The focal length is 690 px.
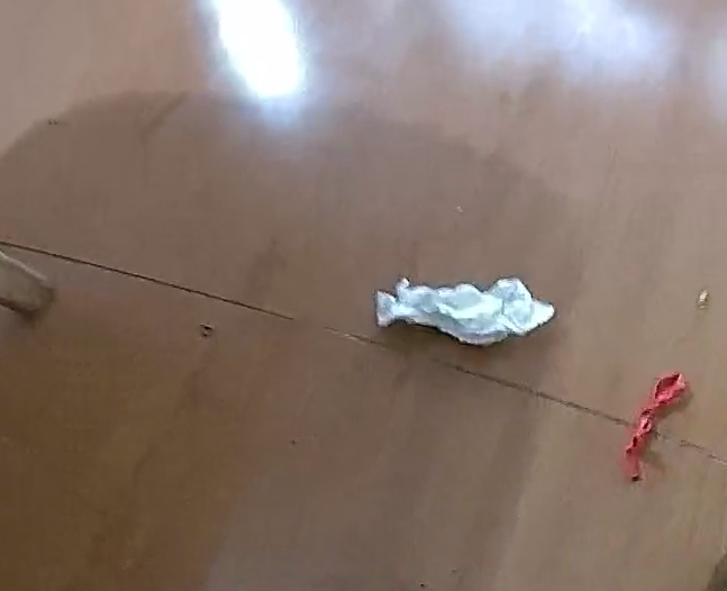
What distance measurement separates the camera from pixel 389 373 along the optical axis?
459mm

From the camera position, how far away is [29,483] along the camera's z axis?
1.515 ft

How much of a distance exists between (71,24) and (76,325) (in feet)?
1.85

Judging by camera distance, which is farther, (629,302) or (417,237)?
(417,237)

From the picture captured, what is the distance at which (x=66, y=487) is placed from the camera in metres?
0.45

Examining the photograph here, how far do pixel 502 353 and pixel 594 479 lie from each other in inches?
4.15

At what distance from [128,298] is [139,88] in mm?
301

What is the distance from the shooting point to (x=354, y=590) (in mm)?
379

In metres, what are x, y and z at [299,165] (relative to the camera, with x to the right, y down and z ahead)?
(-0.055, -0.114, 0.592)

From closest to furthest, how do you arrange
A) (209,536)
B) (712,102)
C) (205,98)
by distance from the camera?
(209,536), (712,102), (205,98)

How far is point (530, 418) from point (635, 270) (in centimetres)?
14.4

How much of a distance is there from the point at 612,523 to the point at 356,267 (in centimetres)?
25.8

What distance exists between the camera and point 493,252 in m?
0.50

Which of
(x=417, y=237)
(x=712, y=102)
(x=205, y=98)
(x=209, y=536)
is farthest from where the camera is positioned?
(x=205, y=98)

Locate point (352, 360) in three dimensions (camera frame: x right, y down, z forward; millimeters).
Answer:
(-8, 44, 470)

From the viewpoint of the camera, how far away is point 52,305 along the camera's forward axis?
1.828 feet

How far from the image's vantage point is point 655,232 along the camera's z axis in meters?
0.49

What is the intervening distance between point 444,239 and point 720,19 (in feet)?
1.48

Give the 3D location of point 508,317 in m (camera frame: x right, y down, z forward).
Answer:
(0.095, 0.013, 0.452)

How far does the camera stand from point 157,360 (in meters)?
0.50

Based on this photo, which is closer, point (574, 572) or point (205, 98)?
point (574, 572)

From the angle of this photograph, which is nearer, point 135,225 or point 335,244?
point 335,244

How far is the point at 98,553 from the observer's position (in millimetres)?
421
